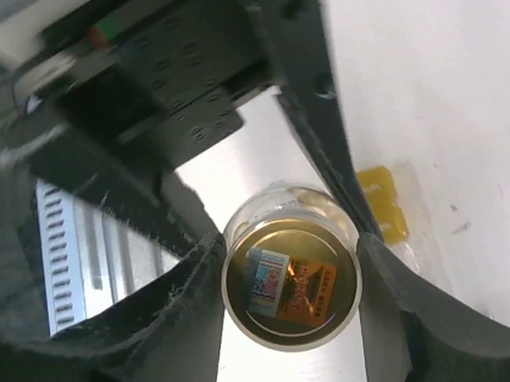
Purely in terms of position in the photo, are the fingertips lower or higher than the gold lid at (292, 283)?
In the photo, the fingertips appear higher than the gold lid at (292, 283).

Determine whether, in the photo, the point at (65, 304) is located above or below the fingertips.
In the photo, the point at (65, 304) is below the fingertips.

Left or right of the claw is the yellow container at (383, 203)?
Right.

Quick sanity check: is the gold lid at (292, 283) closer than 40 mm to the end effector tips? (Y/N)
Y

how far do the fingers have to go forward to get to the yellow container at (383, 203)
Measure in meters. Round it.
Close to 0.13 m.

